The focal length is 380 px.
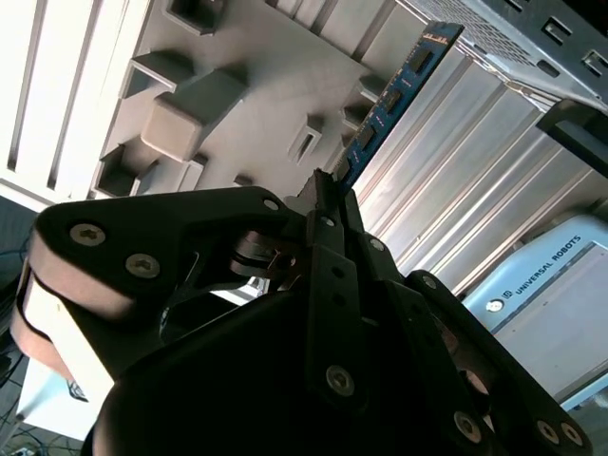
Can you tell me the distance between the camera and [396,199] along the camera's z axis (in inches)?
14.52

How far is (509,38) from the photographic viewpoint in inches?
6.28

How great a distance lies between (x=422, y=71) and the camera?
139 millimetres

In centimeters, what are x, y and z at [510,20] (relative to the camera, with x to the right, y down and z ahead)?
(7.9, -7.8, 14.2)

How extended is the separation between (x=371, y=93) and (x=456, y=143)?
108mm

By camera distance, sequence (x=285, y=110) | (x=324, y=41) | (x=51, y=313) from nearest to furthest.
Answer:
(x=51, y=313)
(x=324, y=41)
(x=285, y=110)

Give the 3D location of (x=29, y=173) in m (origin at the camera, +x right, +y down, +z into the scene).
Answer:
(-0.276, -0.052, 0.377)

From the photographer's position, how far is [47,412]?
1.70m

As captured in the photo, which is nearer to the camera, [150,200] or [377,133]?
[150,200]

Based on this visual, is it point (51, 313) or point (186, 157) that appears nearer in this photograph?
point (51, 313)

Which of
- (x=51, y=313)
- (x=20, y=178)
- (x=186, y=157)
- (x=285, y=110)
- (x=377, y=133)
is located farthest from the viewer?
(x=20, y=178)

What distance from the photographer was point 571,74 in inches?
5.91

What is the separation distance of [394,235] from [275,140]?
0.16 m

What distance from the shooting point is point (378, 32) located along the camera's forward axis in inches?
11.62

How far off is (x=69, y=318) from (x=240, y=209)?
0.166 ft

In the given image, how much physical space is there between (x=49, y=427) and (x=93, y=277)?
224.7 centimetres

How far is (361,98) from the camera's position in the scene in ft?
0.99

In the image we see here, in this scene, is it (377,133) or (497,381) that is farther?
(377,133)

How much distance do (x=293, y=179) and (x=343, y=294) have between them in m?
0.28

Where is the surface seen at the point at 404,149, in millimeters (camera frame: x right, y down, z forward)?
(92, -69, 343)

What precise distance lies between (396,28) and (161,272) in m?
0.29

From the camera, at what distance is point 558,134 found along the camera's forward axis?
19.8 cm

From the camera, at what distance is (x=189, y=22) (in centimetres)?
26.2
